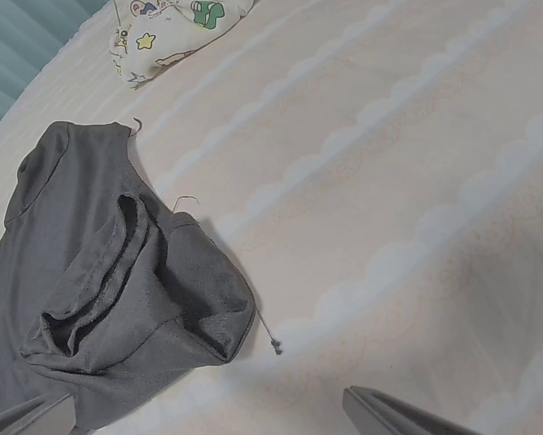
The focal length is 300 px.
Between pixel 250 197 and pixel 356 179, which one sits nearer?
pixel 356 179

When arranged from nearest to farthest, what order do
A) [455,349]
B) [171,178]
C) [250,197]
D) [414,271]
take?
[455,349], [414,271], [250,197], [171,178]

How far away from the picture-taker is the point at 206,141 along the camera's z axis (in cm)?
22.6

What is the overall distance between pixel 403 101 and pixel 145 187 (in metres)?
0.193

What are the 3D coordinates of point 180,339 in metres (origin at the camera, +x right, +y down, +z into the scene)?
(-0.040, 0.056, 0.124)

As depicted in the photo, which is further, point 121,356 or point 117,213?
point 117,213

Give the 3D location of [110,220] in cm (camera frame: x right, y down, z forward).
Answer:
(-13.0, 0.0, 21.8)

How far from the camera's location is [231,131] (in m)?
0.220

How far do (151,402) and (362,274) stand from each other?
0.133 metres

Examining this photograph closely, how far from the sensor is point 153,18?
29.6 cm

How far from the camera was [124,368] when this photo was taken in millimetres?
141

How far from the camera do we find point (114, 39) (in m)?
0.316

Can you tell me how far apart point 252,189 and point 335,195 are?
0.052 metres

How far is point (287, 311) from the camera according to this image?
140 mm

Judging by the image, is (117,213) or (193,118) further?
(193,118)

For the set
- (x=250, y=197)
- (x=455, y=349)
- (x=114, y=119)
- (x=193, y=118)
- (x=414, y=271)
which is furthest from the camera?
(x=114, y=119)

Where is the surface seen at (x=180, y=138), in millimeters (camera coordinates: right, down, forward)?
(-75, -69, 242)

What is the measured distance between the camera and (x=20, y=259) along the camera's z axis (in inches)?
10.38

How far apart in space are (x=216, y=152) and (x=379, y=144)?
0.366ft

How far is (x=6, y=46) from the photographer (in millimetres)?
963

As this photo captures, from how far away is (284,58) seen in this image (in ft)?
0.784

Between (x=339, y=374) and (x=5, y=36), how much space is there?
1779 millimetres

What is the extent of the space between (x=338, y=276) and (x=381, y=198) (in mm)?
45
